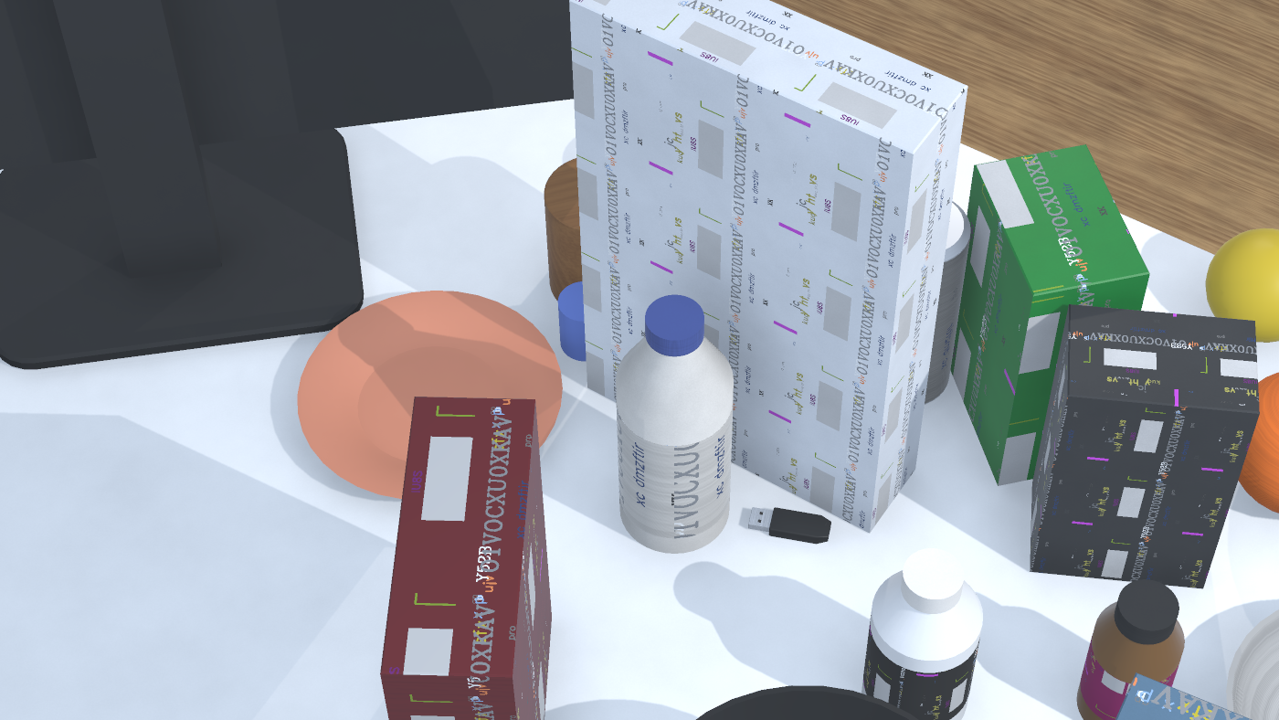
Taking the box near [1142, 444] as the reference, the plate near [409, 362] is farther away by 0.19m.
Measured from the camera, the farther of the surface at [964, 164] and the bottle near [924, 638] is the surface at [964, 164].
Along the camera's viewing axis, the surface at [97, 201] is 1.45m out.
The actual distance between the bottle near [924, 638] and the surface at [964, 164] is close to 0.42m.
